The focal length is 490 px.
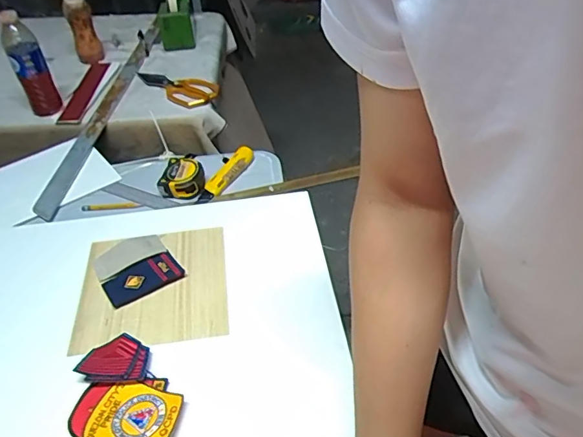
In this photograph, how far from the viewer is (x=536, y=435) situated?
38.2cm

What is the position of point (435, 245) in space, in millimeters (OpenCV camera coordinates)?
(110, 21, 378)

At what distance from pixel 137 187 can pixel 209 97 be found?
0.306 metres

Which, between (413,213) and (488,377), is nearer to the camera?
(413,213)

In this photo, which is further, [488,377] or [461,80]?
[488,377]

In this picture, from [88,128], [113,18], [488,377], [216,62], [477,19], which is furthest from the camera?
[113,18]

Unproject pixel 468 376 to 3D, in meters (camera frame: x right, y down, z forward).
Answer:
(0.154, 0.138, 0.429)

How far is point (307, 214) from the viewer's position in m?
0.761

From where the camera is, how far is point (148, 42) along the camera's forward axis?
51.43 inches

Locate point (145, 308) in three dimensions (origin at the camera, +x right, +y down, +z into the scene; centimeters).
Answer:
(-19.1, 11.8, 64.2)

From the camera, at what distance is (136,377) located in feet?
1.802

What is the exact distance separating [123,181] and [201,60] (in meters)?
0.473

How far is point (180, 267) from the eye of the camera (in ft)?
2.242

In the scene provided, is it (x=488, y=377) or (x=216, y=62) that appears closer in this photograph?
(x=488, y=377)

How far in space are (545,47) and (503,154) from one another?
6.0 centimetres

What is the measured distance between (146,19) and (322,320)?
3.862 feet

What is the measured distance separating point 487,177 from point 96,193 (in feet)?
2.382

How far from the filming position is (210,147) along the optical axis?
1.038 meters

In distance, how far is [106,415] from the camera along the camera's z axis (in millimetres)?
521

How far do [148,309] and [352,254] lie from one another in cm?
35.8

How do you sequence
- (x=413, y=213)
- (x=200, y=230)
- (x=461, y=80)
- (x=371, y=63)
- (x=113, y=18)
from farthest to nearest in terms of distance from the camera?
1. (x=113, y=18)
2. (x=200, y=230)
3. (x=413, y=213)
4. (x=371, y=63)
5. (x=461, y=80)

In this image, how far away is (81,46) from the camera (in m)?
1.192

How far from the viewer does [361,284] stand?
1.245 feet
